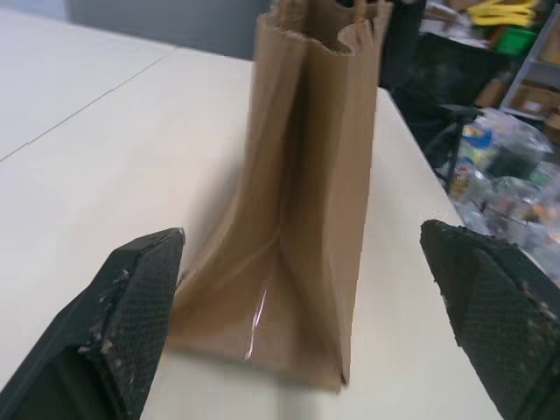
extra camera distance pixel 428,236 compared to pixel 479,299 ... 1 in
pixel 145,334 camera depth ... 3 in
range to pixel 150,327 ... 3 in
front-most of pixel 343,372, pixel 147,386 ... pixel 147,386
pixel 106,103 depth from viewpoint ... 15 in
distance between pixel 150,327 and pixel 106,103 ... 15 in
